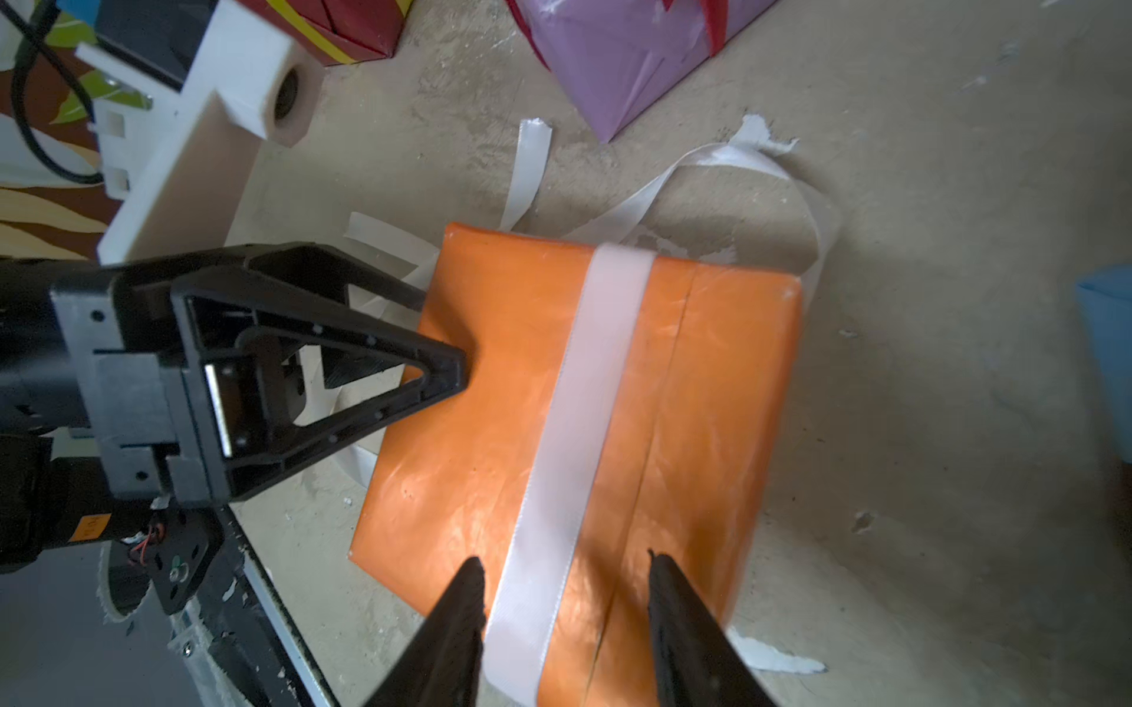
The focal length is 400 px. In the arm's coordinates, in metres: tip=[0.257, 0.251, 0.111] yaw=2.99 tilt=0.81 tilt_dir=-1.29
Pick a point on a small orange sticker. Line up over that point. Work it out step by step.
Small orange sticker: at (92, 524)
Going straight down, the gripper lands at: (600, 557)
Offset right in the picture: about -0.414 m
Offset up in the picture: about -0.020 m (measured parallel to the ground, though from here the point appears above the landing spot)
Picture right, in the arm's axes = (cos(yaw), sin(yaw)) = (cos(2.99), sin(2.99)) = (-0.989, 0.151)
Picture up, in the arm's axes = (-sin(yaw), cos(yaw)) = (-0.151, -0.989)
Move = offset right * picture right + offset up * picture up = -0.414 * (-0.989, 0.151) + (-0.020) * (-0.151, -0.989) = (0.412, -0.043) m
Goal = tip + move = (0.257, 0.251) + (0.412, -0.043) = (0.669, 0.208) m
Length of the move = sqrt(0.412^2 + (-0.043)^2) = 0.414 m
Lined up before moving (within 0.02 m)? 0.414 >= 0.02, so no
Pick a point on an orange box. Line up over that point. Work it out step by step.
Orange box: at (690, 438)
Going straight down, the gripper lands at: (600, 557)
Offset right in the picture: about 0.027 m
Offset up in the picture: about 0.033 m
Picture right, in the arm's axes = (cos(yaw), sin(yaw)) = (cos(2.99), sin(2.99)) = (-0.989, 0.151)
Picture up, in the arm's axes = (-sin(yaw), cos(yaw)) = (-0.151, -0.989)
Move = offset right * picture right + offset up * picture up = 0.027 * (-0.989, 0.151) + 0.033 * (-0.151, -0.989) = (-0.032, -0.029) m
Goal = tip + move = (0.257, 0.251) + (-0.032, -0.029) = (0.225, 0.222) m
Length of the move = sqrt((-0.032)^2 + (-0.029)^2) = 0.043 m
Lined up before moving (within 0.02 m)? 0.043 >= 0.02, so no
